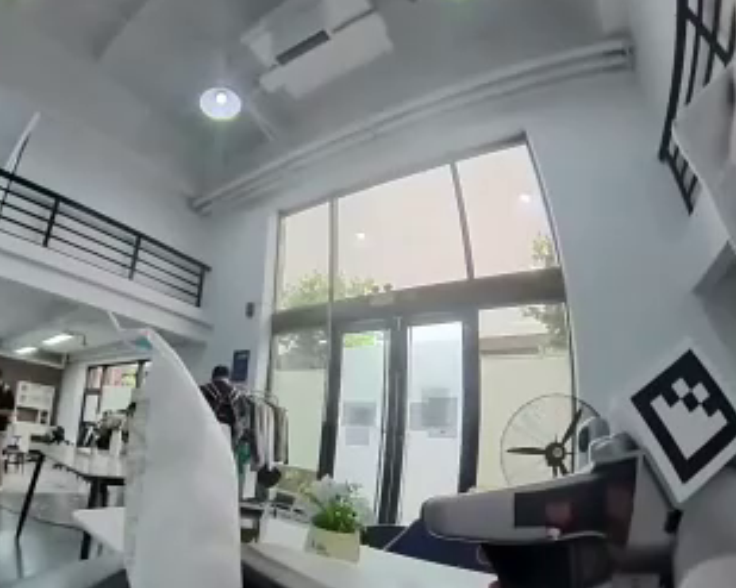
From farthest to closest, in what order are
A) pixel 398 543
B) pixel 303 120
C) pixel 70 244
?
pixel 303 120
pixel 70 244
pixel 398 543

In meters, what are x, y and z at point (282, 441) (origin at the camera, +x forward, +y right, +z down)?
(3.745, -0.866, 1.633)

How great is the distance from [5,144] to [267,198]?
462.2cm

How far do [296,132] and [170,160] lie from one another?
2.036 m

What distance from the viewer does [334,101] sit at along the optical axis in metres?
5.131

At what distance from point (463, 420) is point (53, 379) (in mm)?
7538

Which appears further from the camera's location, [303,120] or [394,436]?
[303,120]

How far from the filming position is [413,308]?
13.899 ft

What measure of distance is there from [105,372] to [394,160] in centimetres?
635.0

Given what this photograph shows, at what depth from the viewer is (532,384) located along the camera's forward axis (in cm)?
355.4

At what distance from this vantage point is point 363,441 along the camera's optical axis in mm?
3897

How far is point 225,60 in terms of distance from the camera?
443.7 cm

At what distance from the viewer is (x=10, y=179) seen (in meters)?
2.660

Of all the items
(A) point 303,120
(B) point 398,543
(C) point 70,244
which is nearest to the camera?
(B) point 398,543

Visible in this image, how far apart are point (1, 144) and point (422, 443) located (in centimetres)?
767.1

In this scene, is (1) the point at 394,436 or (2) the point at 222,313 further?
(2) the point at 222,313

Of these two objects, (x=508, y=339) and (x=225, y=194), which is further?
(x=225, y=194)

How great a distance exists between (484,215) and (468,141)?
0.996 meters

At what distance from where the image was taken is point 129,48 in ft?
12.832

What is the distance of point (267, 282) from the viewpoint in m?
4.969

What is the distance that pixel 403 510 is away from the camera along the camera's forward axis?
3.459 metres

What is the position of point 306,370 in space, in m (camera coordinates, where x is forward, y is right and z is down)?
(4.492, -0.738, 0.947)

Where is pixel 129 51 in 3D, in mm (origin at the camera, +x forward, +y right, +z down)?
(3940, -2812, -3585)
